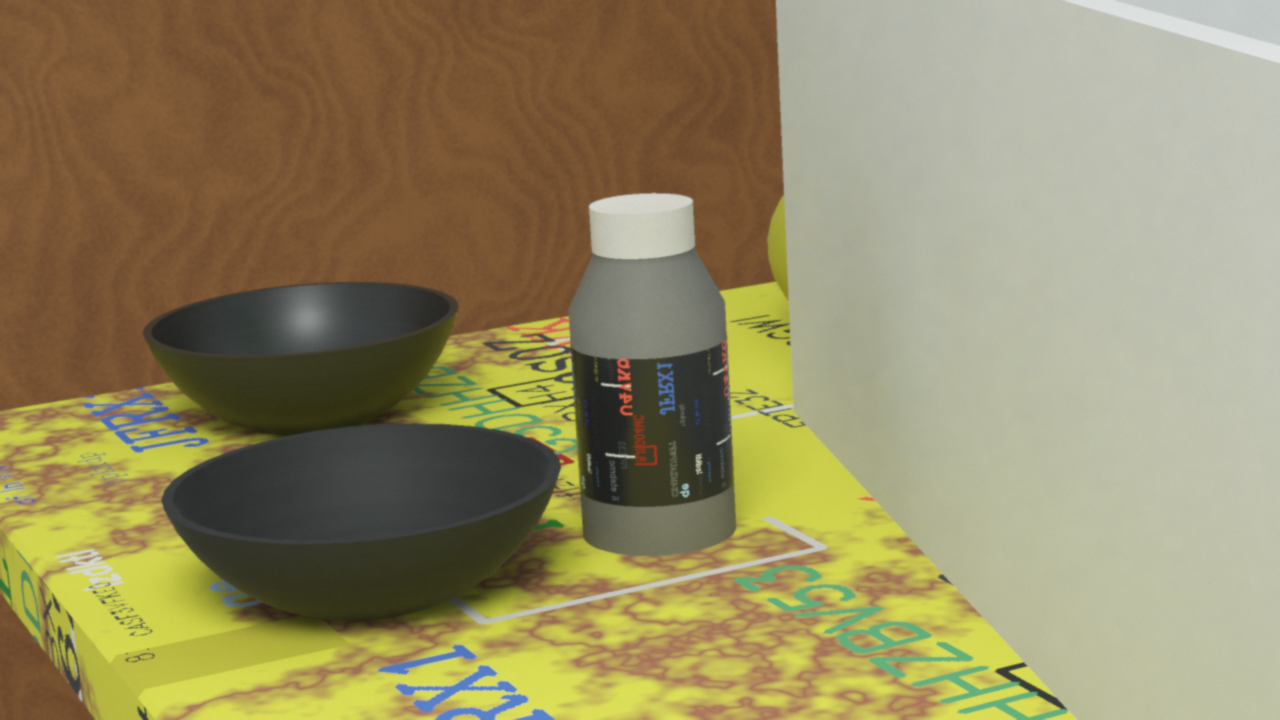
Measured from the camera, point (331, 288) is 934 millimeters away.
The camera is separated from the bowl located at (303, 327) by 932 millimeters.
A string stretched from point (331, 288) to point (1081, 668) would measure 427 millimeters.
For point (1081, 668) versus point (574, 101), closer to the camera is point (1081, 668).
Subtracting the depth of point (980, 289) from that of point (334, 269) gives 582 millimeters.
